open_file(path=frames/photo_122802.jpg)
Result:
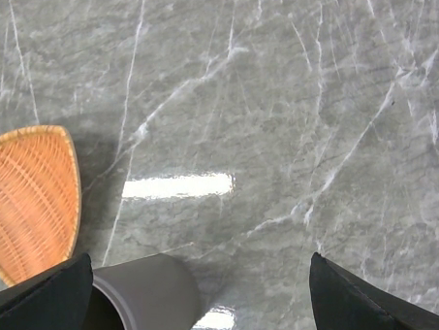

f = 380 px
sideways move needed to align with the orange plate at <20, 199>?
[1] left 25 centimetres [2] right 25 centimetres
[1] left 25 centimetres
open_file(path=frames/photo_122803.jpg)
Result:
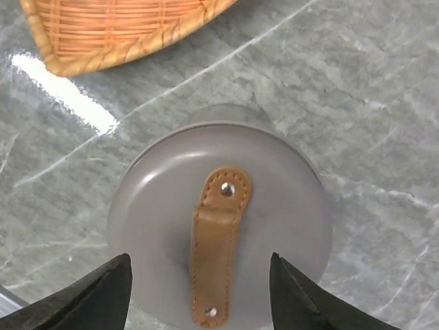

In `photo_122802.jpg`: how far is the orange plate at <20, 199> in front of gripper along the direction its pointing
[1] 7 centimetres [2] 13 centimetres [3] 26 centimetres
[3] 26 centimetres
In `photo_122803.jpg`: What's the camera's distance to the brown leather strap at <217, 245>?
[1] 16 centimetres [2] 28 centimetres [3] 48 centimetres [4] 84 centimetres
[1] 16 centimetres
